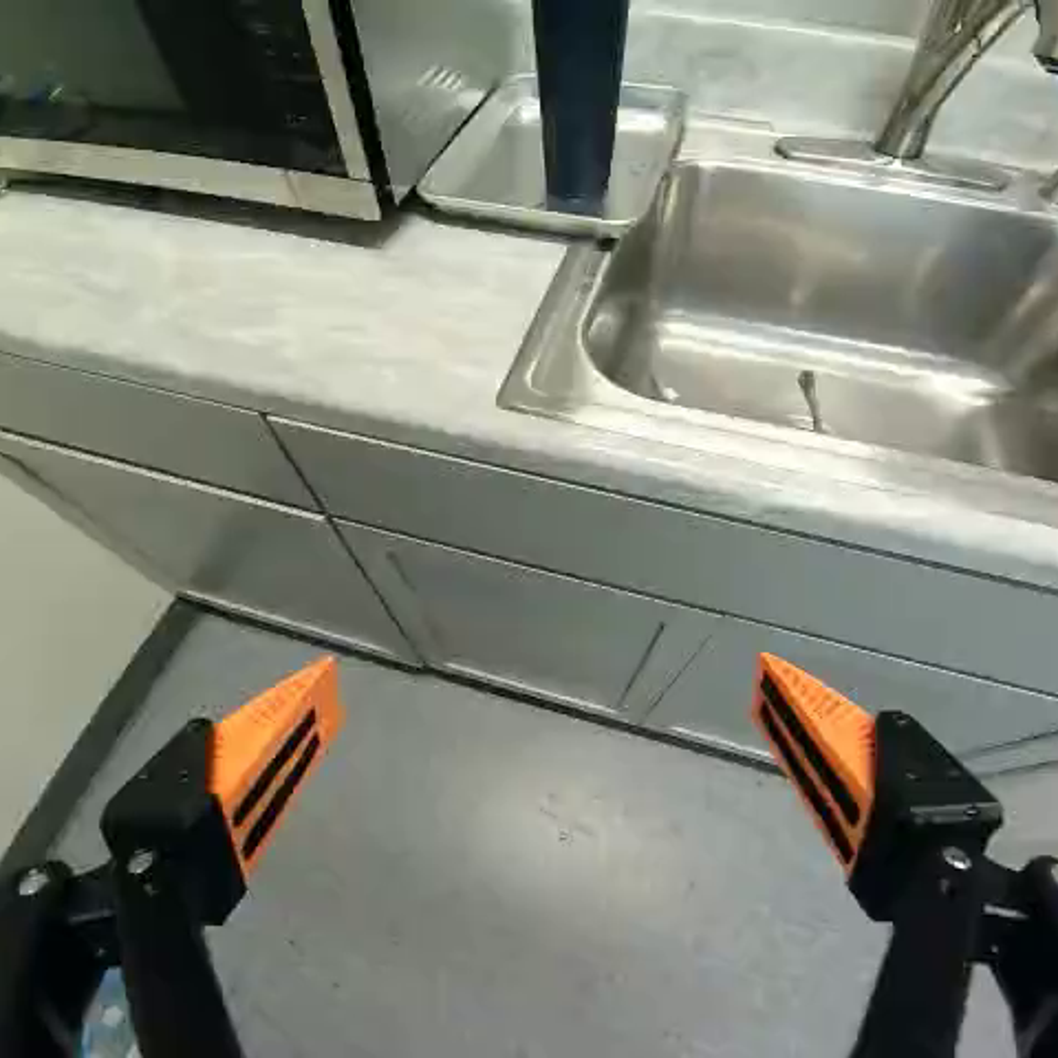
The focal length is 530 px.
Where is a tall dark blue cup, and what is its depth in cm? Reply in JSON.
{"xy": [578, 34], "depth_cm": 44.8}
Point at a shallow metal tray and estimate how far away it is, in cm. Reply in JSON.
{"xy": [490, 177], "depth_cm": 60.3}
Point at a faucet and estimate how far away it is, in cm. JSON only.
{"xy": [959, 31], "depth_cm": 46.5}
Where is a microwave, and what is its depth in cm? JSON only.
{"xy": [305, 104], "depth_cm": 42.5}
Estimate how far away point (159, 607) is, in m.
1.221
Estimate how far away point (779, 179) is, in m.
0.613
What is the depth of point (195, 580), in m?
1.083
